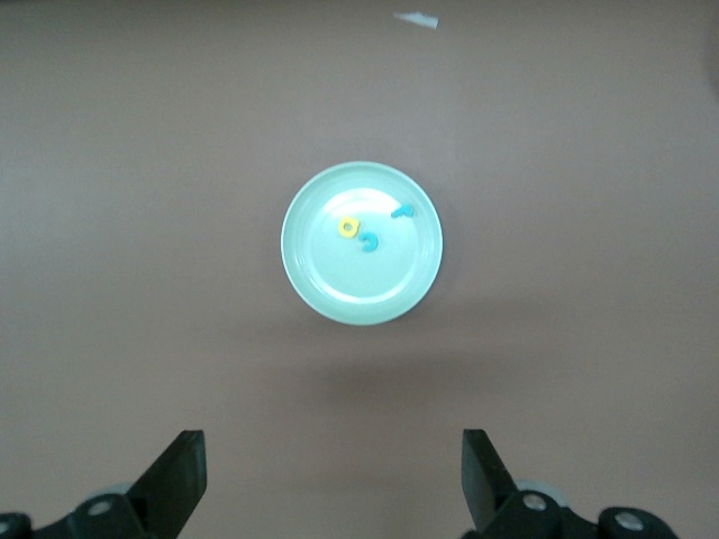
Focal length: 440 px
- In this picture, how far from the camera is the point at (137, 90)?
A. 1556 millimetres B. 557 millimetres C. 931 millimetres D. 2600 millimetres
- B
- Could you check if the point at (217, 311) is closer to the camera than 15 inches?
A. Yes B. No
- B
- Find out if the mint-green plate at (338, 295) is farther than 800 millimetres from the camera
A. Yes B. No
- B
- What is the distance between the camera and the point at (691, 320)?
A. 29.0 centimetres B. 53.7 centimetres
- B
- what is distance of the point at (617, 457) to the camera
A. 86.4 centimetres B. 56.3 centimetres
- B
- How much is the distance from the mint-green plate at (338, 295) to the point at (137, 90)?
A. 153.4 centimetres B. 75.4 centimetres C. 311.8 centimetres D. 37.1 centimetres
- D
